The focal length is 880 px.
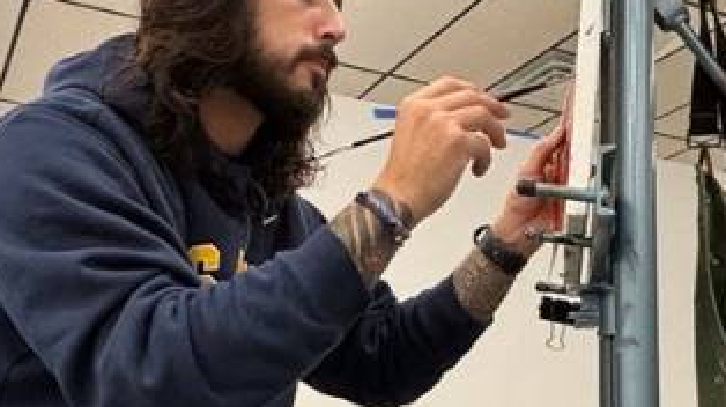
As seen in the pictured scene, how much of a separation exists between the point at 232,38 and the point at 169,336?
1.41ft

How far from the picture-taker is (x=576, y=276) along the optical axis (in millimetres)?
763

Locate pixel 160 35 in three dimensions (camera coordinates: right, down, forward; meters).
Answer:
(-0.21, -0.17, 0.93)

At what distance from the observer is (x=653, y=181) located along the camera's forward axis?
785 mm

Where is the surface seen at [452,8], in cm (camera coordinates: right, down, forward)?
(30, -67, 316)

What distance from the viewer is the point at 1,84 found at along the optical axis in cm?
360

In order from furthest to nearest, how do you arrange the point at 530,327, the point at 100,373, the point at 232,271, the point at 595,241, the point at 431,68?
the point at 431,68 > the point at 530,327 > the point at 232,271 > the point at 595,241 > the point at 100,373

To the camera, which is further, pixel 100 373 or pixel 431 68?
pixel 431 68

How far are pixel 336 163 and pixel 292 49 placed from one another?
129 centimetres

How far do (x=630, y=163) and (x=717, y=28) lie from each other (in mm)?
257

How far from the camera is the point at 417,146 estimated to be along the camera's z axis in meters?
0.77

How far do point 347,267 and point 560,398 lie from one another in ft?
6.08

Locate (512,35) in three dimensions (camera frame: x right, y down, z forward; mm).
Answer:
(540, -605, 3353)

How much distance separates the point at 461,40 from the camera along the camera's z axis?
11.0 feet

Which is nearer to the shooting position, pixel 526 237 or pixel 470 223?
pixel 526 237

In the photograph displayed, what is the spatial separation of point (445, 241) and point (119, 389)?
5.76 ft

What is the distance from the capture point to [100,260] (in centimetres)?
68

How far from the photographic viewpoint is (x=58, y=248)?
689 mm

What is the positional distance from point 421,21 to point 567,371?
4.69ft

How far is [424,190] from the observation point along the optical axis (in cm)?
76

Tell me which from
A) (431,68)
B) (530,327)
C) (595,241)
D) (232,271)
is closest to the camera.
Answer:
(595,241)

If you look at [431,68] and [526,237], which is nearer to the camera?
[526,237]

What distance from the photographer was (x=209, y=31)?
0.94 m
